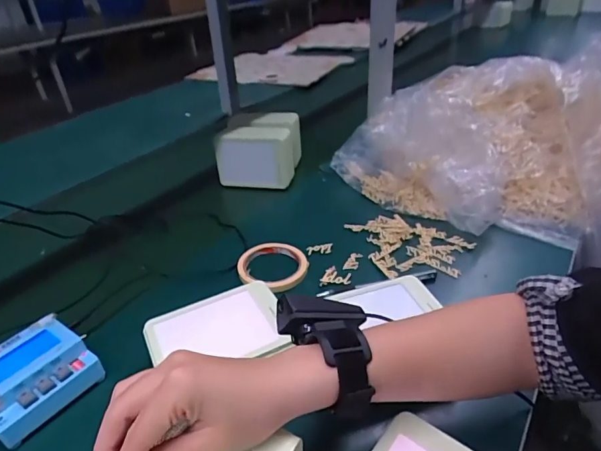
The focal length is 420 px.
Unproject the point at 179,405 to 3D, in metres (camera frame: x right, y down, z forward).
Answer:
(-0.069, 0.103, 0.241)

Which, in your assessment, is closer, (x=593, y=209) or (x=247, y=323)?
(x=247, y=323)

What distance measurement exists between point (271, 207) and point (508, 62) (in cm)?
54.4

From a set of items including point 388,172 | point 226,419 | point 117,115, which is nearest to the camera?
point 226,419

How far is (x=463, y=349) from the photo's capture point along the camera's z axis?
32.3cm

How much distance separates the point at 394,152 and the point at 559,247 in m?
0.30

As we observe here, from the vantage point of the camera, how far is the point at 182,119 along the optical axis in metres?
1.29

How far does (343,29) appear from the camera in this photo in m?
2.02

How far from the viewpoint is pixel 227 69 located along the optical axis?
1095mm

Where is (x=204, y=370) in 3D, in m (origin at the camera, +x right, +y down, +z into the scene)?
(-0.058, 0.088, 0.256)

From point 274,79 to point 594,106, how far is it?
96.1 cm

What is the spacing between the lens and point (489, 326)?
33.2 cm

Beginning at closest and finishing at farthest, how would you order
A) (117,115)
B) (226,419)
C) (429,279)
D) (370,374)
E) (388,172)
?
(226,419), (370,374), (429,279), (388,172), (117,115)

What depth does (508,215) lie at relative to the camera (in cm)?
66.0

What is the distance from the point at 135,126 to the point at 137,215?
24.70 inches

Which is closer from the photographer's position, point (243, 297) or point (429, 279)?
point (243, 297)

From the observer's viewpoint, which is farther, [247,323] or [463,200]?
[463,200]

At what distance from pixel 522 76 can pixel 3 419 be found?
93.9 cm

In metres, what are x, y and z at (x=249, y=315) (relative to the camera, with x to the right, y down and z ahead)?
(-0.055, 0.096, 0.451)

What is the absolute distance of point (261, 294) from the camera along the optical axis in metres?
0.47

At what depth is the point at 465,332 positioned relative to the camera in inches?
12.93

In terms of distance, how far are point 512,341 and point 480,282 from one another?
0.833 feet

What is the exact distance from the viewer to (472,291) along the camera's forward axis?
564 mm
